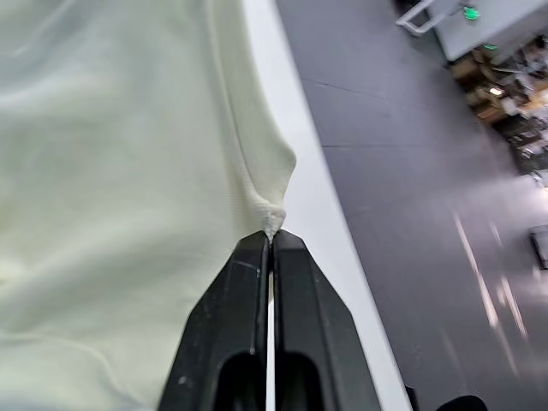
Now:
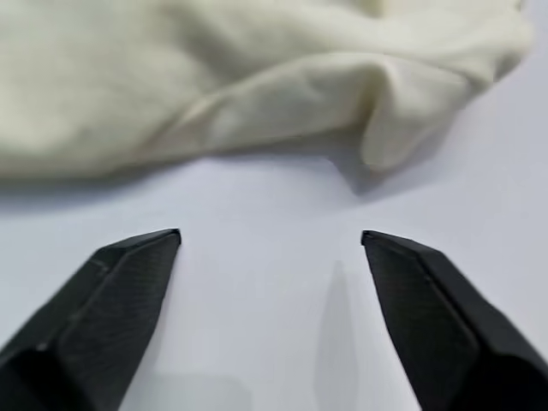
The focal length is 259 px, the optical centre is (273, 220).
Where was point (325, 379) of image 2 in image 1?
out of view
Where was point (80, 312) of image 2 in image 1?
on the gripper
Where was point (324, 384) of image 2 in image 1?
out of view
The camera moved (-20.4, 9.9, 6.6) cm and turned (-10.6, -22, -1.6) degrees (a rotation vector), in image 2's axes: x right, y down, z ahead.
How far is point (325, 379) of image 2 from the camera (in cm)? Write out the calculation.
Same point in image 1: out of view, so can't triangulate
Estimated depth ≈ 10.3 cm
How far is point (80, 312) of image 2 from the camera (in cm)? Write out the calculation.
Same point in image 1: it moves with the camera, so can't triangulate
Estimated depth ≈ 5.3 cm
